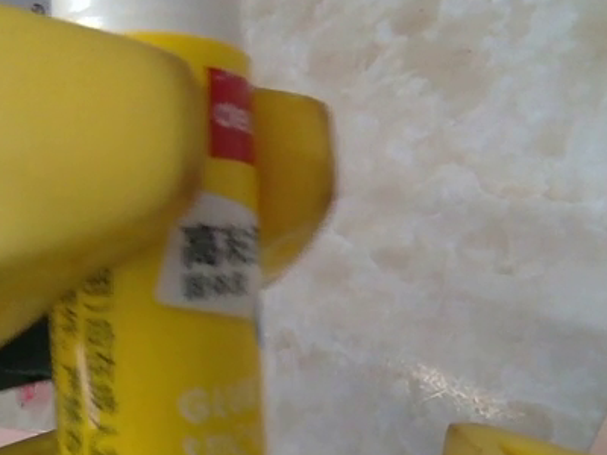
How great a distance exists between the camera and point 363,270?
0.366m

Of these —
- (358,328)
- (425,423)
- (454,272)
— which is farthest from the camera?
(358,328)

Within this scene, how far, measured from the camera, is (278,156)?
0.250 feet

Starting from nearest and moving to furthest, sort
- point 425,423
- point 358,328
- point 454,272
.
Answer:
point 425,423
point 454,272
point 358,328

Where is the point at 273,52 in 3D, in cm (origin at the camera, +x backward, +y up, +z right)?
(-50.7, 14.9, -2.6)

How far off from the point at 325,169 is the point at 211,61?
0.021m

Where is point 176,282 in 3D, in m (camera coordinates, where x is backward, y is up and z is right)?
(-0.061, -0.006, -0.013)

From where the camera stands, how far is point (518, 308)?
0.985 feet

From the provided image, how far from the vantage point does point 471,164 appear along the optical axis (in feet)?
1.140

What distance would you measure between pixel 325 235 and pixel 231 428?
13.04 inches

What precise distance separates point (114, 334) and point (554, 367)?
263 mm

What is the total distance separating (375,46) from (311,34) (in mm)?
73

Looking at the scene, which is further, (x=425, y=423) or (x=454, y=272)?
(x=454, y=272)

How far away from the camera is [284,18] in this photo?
20.24 inches

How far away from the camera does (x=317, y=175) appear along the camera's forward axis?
0.077m

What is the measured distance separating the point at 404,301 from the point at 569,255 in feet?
0.294

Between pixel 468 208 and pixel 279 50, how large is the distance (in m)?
0.241

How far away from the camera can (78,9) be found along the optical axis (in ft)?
0.213

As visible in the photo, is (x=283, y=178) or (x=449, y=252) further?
(x=449, y=252)

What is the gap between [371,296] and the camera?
355 mm

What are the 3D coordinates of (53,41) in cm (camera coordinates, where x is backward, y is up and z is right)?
(-5.1, 1.6, -2.2)

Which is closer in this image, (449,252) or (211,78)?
(211,78)

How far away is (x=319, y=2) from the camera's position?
493 mm
